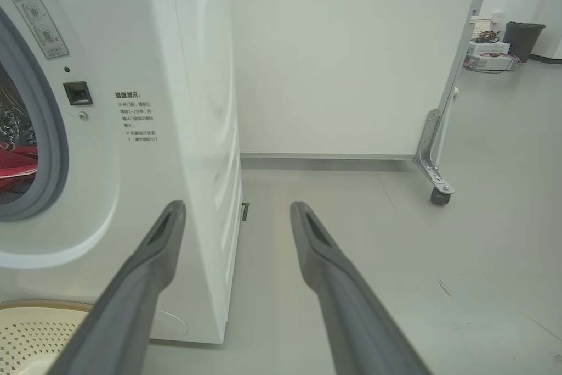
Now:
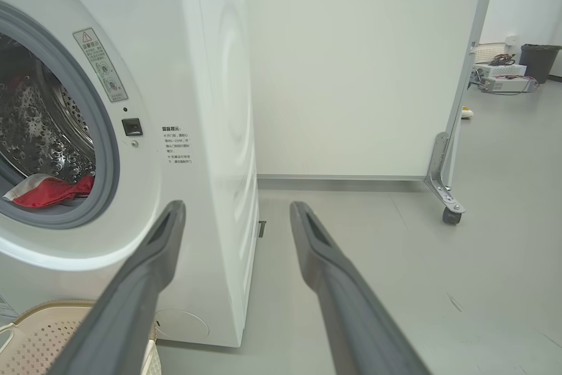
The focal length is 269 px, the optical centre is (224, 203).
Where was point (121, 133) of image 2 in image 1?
[65, 102]
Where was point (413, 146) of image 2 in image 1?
[404, 123]
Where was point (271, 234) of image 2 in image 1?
[253, 218]
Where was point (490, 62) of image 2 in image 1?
[476, 39]
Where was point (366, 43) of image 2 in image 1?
[360, 6]
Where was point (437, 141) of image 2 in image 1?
[429, 118]
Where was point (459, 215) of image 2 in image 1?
[448, 196]
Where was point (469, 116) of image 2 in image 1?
[455, 94]
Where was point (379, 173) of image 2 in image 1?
[368, 152]
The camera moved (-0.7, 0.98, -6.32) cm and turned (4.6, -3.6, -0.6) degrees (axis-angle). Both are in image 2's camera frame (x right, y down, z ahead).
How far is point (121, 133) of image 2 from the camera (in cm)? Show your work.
In image 1: (65, 102)
Lens distortion: small
With the camera's turn undone = (65, 102) rotated by (-4.6, 3.6, 0.6) degrees = (92, 127)
Parallax in x = 92 - 121 = -29 px
Pixels from centre = 92 - 224 = -132 px
Depth = (focal length * move right - pixels from centre * move ahead) / parallax = (269 * (-0.7) - (-132) * (-6.32)) / (-29) = (-188.3 - 834.24) / (-29) = -1022.54 / (-29) = 35.3 cm
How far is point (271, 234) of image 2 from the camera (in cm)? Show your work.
In image 1: (253, 218)
Lens distortion: small
With the camera's turn undone = (253, 218) rotated by (-4.6, 3.6, 0.6) degrees = (270, 240)
Parallax in y = 240 - 234 = 6 px, too small to triangulate
Depth ~ 86.2 cm
